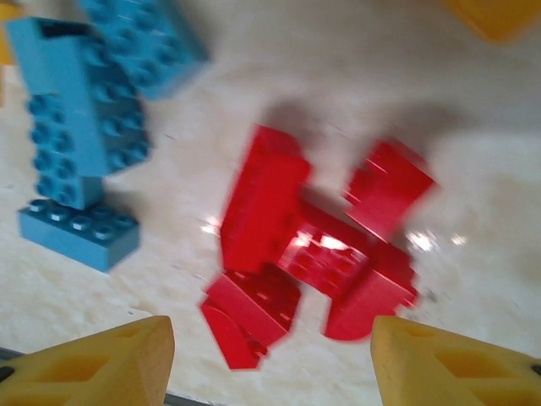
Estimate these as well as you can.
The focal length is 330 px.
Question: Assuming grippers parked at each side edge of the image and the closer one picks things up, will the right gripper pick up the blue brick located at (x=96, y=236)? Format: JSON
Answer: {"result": "no"}

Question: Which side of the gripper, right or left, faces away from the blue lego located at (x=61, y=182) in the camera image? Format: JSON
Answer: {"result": "right"}

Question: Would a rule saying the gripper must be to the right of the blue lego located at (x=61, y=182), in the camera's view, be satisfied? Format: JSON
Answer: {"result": "yes"}

